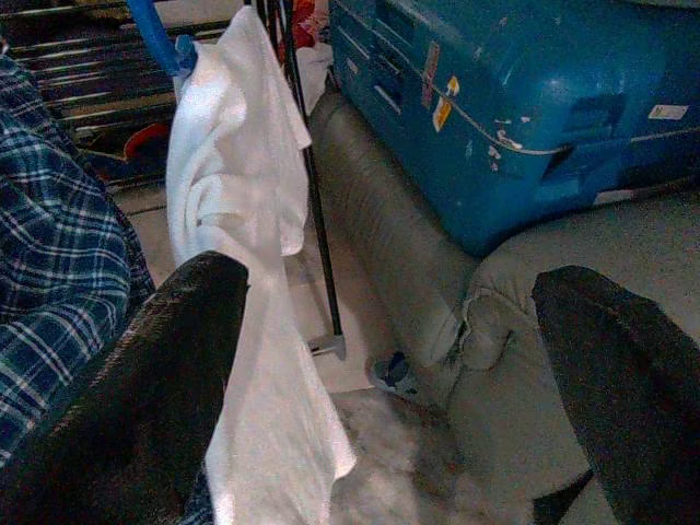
Query: Depth to the spot at pixel (456, 493), please. Answer in millimetres. Reply in plain English.
Result: About 702 millimeters.
Query: please estimate depth for the spot at pixel (681, 229)
Answer in millimetres. Reply in plain English.
Result: Close to 404 millimeters.
Query: Give me the range from the camera to the spot at pixel (163, 442). Answer in millimetres. Reply in plain English.
Result: It's 64 millimeters away.
Query: What's farther from the viewpoint: the spot at pixel (629, 387) or the spot at pixel (644, 255)? Reply in plain English.
Result: I think the spot at pixel (644, 255).
Query: Depth reading at the spot at pixel (674, 358)? Answer in millimetres. Reply in plain English.
Result: 64 millimeters, roughly.
Query: the depth at the spot at pixel (458, 133)? Answer in millimetres. Reply in plain English.
Result: Approximately 468 millimeters.
Query: If I drew a straight line from the spot at pixel (644, 255) to the spot at pixel (456, 493), how long would it be? Answer in millimetres. Reply in plain English.
Result: 498 millimeters or so.
